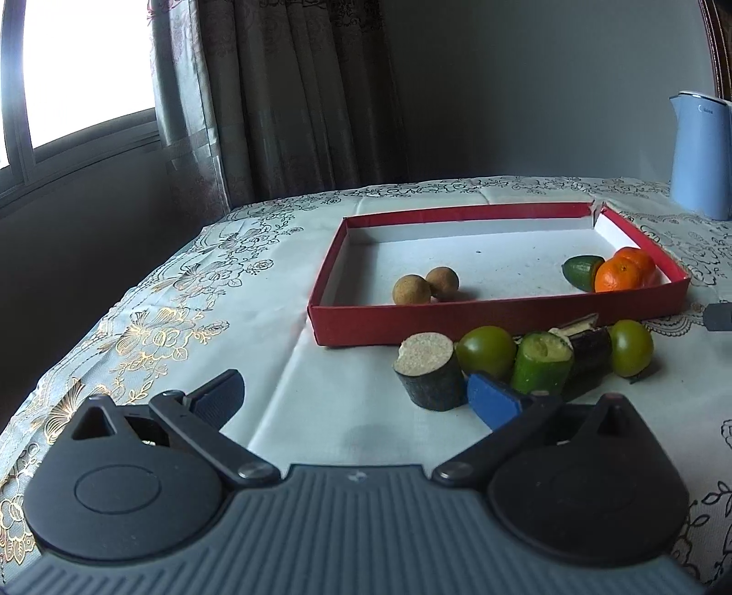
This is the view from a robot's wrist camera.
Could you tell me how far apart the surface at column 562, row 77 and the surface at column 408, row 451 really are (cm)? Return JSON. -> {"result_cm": 124}
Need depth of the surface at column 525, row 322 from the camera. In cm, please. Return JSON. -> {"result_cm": 20}
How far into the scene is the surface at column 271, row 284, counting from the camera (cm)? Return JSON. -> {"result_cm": 34}
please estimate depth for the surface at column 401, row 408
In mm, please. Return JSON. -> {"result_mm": 183}
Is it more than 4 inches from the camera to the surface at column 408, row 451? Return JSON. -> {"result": true}
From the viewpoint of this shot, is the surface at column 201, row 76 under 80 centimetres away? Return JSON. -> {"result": true}
